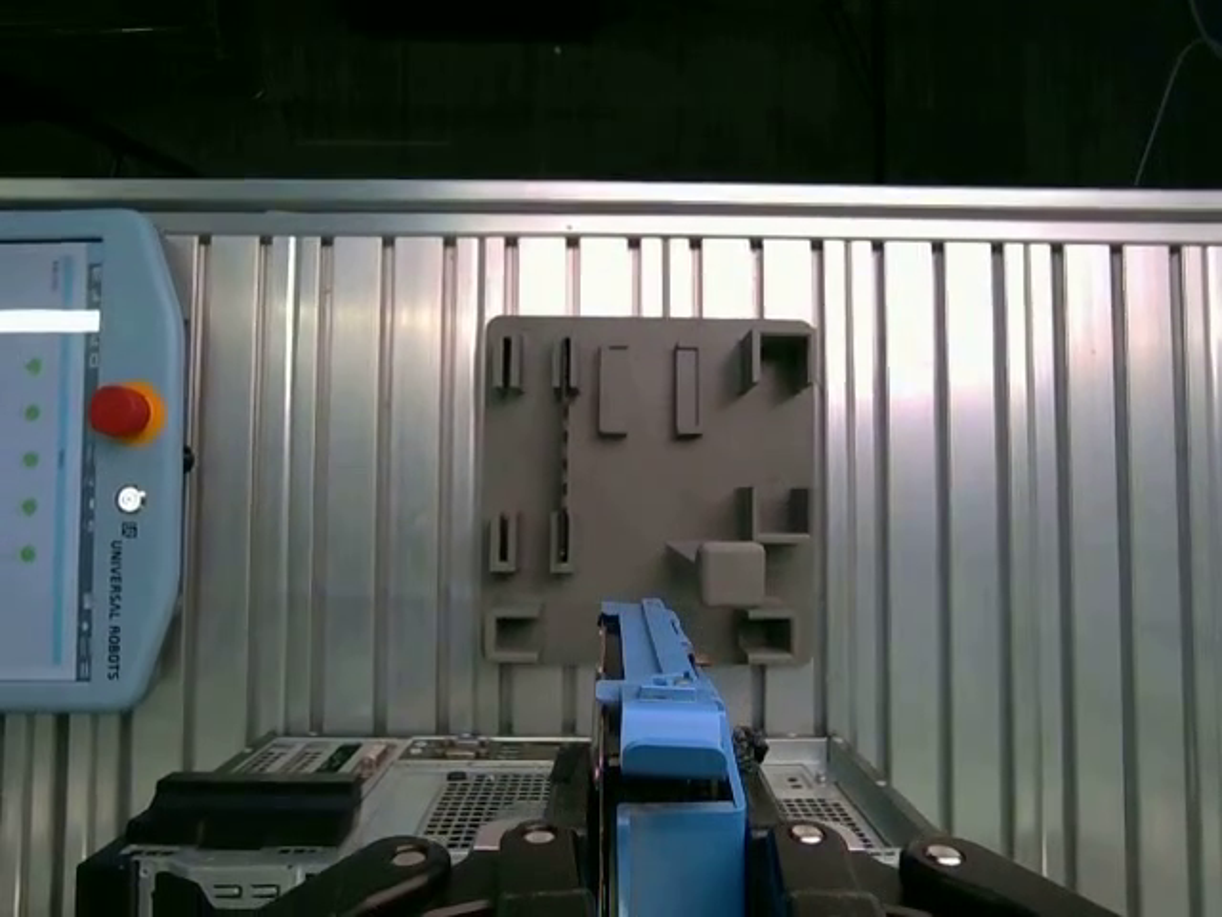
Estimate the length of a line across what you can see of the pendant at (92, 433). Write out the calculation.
True span ≈ 28.9 cm
Endpoints: (92, 213), (92, 709)
Span in pixels = 709 − 213 = 496 px
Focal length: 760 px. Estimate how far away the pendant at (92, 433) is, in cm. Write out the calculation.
Depth = focal length × true span / span in pixels = 760 × 28.9 / 496 = 44.3 cm
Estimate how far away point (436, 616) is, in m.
0.472
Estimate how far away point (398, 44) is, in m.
1.310
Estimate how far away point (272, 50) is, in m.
1.305
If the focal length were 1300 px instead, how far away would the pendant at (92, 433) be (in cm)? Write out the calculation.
Depth = focal length × true span / span in pixels = 1300 × 28.9 / 496 = 75.7 cm
